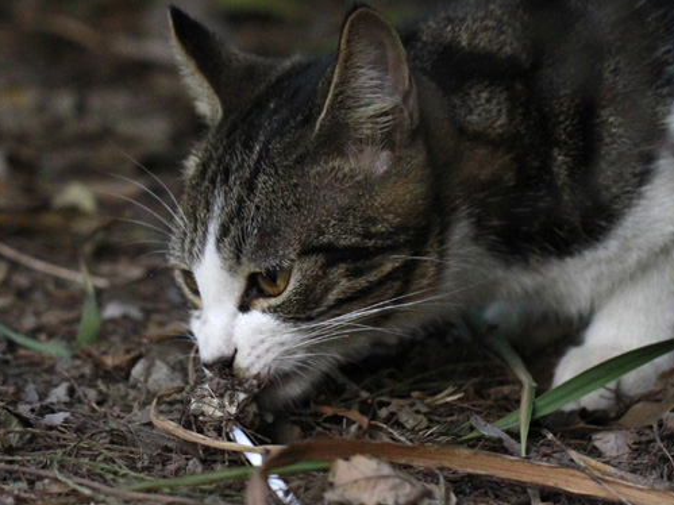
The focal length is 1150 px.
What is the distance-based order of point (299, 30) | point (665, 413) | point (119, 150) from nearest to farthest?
point (665, 413) < point (119, 150) < point (299, 30)

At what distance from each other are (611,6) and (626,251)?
2.03 feet

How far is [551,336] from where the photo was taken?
3403mm

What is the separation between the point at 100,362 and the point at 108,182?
1.14m

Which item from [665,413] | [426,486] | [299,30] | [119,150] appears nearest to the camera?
[426,486]

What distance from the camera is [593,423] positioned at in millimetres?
2872

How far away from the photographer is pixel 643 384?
304cm

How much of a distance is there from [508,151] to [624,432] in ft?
2.42

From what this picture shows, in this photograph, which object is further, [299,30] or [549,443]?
[299,30]

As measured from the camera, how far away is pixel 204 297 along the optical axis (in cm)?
276

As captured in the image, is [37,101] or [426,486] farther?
[37,101]

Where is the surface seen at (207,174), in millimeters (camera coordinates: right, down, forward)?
(-327, -195, 2901)

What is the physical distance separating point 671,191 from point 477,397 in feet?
2.32

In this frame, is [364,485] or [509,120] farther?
[509,120]

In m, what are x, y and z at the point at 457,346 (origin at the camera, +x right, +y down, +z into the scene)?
(0.34, 0.26, 3.24)

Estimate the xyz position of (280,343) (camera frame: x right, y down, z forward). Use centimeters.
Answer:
(-13, 21, 267)

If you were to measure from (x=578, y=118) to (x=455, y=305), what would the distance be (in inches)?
22.5

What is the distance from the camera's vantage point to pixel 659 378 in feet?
9.91

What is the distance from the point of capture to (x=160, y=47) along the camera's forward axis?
485cm

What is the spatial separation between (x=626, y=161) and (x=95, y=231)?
5.70 feet

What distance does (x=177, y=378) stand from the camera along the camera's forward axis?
294 cm

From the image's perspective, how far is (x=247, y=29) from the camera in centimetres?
504

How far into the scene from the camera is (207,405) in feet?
8.69
